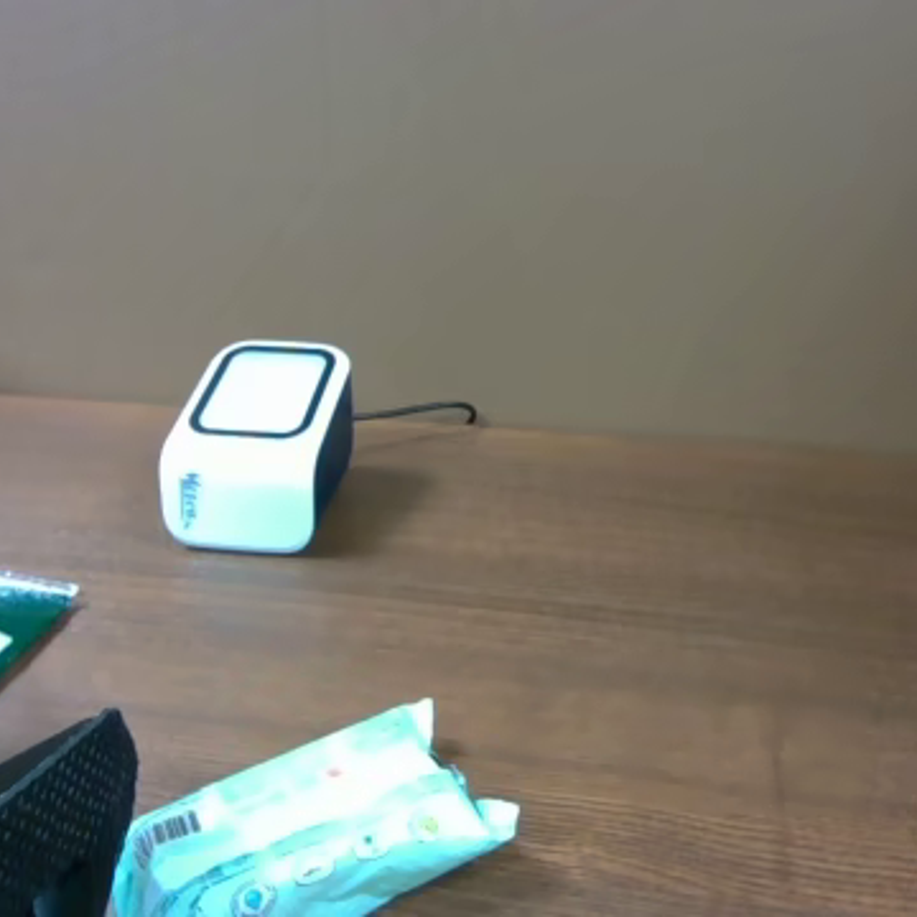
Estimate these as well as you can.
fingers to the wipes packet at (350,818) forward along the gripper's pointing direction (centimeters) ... 12.1
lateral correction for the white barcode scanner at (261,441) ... left
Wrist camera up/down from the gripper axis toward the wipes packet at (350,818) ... down
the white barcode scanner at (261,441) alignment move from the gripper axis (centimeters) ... left: 15.2; down: 11.1
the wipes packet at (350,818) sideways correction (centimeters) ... left: 6.0
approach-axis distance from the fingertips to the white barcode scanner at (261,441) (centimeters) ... 34.4
